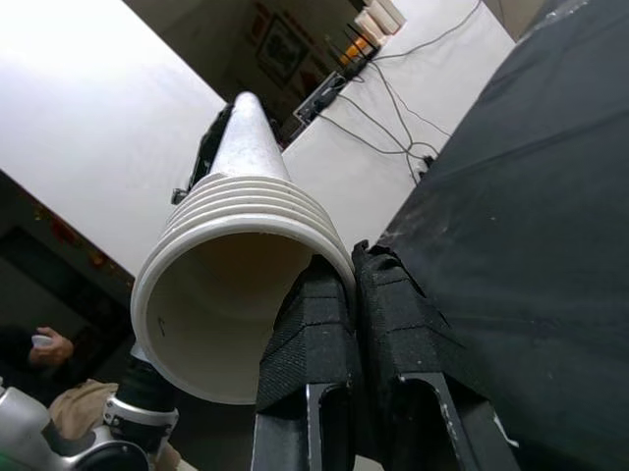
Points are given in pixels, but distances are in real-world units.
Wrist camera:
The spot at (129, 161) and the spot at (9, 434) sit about 89.8 centimeters from each other.
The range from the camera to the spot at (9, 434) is 26.4 centimeters.
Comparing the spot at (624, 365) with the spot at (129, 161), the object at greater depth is the spot at (129, 161).
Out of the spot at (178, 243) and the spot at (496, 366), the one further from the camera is the spot at (496, 366).
